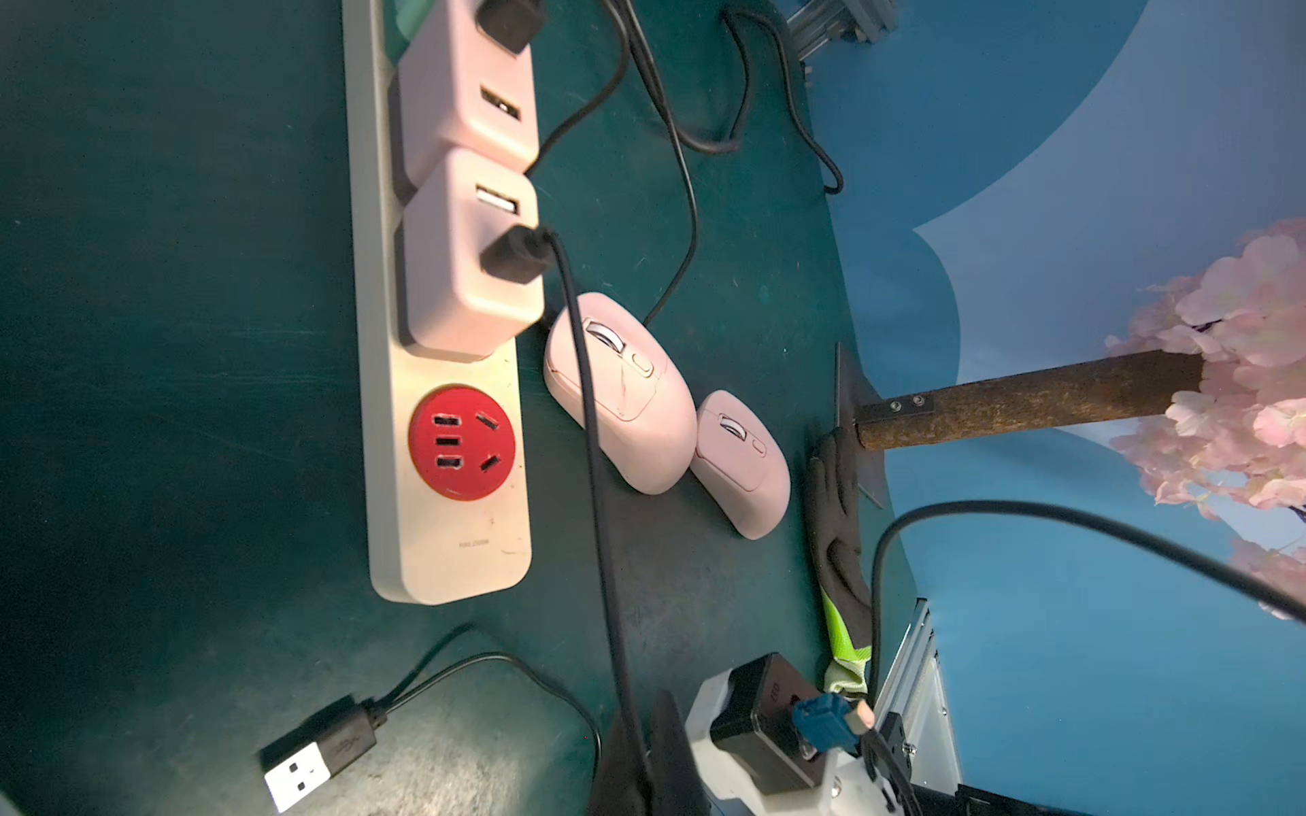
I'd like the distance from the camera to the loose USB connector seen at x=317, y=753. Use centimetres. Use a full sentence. The estimated depth of the loose USB connector seen at x=317, y=753 from the camera is 13.4 cm.
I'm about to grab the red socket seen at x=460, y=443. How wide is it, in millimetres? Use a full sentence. The width across the red socket seen at x=460, y=443 works out to 32 mm.
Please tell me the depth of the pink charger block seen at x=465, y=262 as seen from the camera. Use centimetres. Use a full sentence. In this image, the depth of the pink charger block seen at x=465, y=262 is roughly 11.3 cm.
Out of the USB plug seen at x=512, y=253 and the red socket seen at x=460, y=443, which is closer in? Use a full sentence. Of the USB plug seen at x=512, y=253 and the red socket seen at x=460, y=443, the one in front from the camera's view is the USB plug.
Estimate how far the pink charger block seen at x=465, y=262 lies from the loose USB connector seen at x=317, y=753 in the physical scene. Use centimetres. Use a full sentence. A straight line from the loose USB connector seen at x=317, y=753 to the pink charger block seen at x=465, y=262 would be 13.9 cm long.
